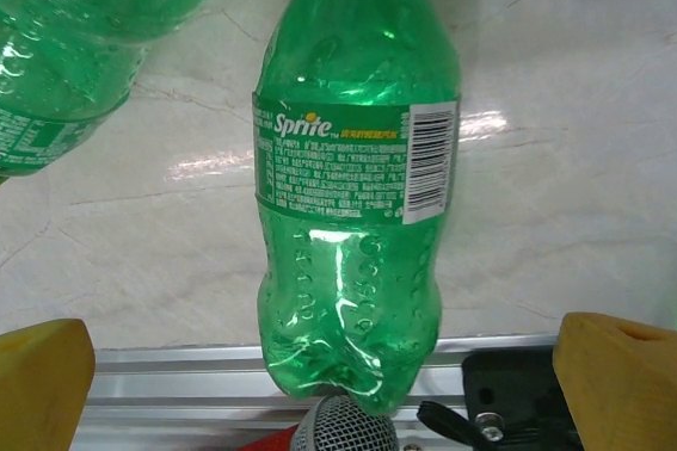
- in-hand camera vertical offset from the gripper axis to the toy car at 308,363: not in frame
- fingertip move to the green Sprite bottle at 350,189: 0.7cm right / 1.6cm up / 3.5cm forward
